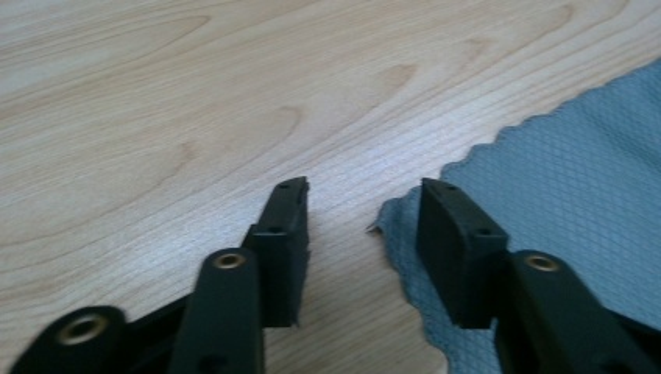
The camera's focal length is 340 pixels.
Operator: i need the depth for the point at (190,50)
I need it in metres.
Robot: 0.143 metres
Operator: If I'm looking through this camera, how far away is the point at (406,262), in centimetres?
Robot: 10.7 centimetres
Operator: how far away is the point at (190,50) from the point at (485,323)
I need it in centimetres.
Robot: 14.6 centimetres
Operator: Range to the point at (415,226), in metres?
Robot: 0.112 metres
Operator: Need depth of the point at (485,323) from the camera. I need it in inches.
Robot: 2.9 inches
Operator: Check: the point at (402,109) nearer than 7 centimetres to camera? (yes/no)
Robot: no
